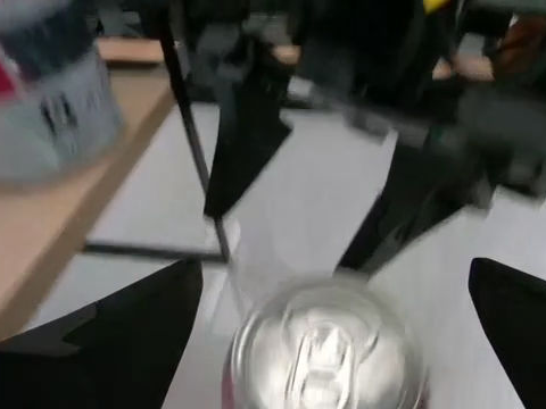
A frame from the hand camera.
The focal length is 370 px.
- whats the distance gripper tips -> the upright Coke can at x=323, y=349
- About 35 mm.
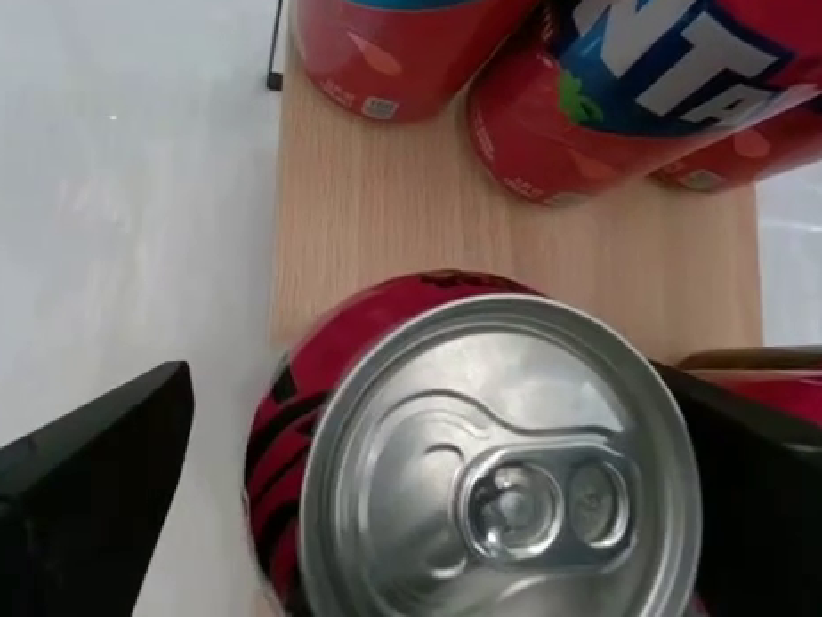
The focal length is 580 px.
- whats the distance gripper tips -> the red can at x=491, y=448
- About 38 mm.
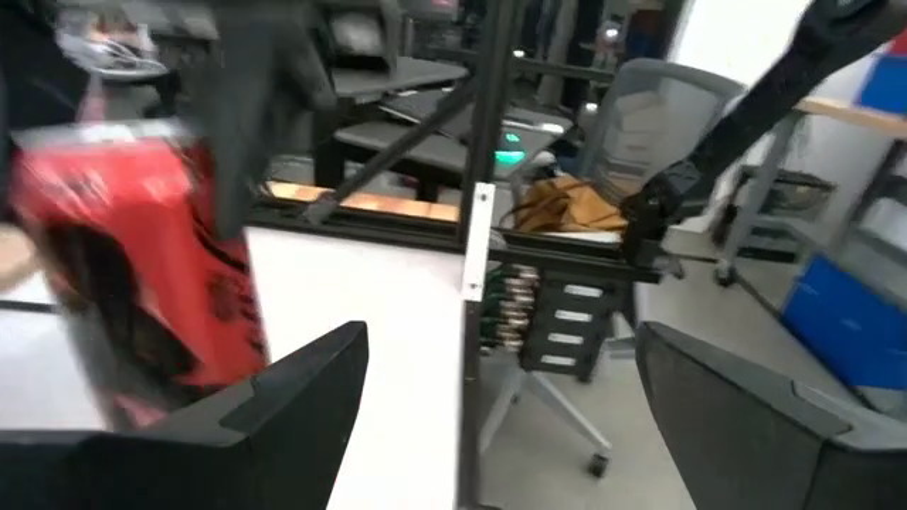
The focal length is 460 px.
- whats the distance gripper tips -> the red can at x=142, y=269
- About 119 mm.
